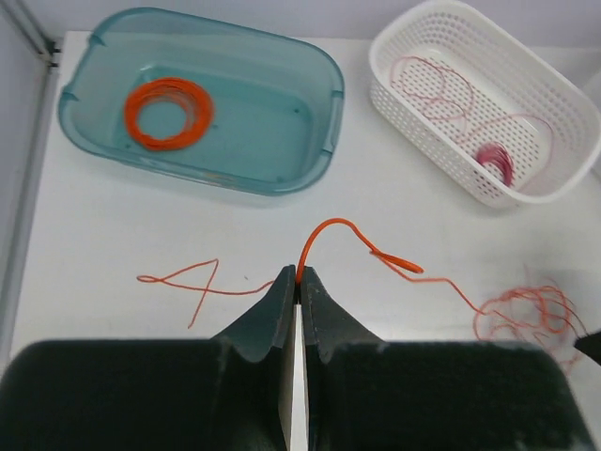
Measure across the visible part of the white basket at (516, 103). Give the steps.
Real size ≈ 35.9 cm
Edge pixels: (386, 28), (576, 183)
Size in the image = √((576 − 386)² + (183 − 28)²) = 245 px
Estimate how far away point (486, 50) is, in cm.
62.0
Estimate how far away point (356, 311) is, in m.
0.51
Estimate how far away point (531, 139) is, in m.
0.63
